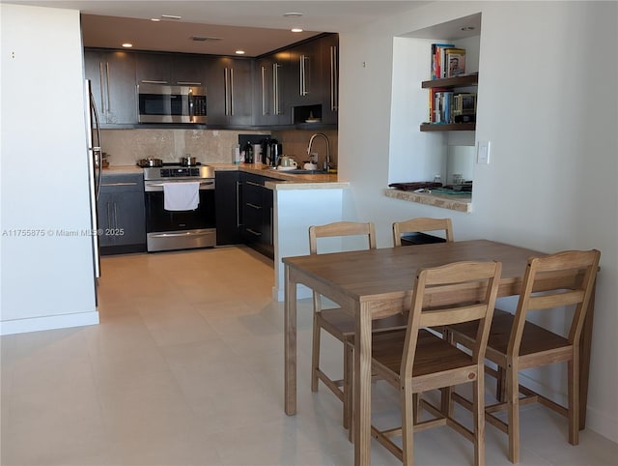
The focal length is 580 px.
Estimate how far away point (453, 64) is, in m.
3.863
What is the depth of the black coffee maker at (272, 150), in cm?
707.4
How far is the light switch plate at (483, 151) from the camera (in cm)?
319.8
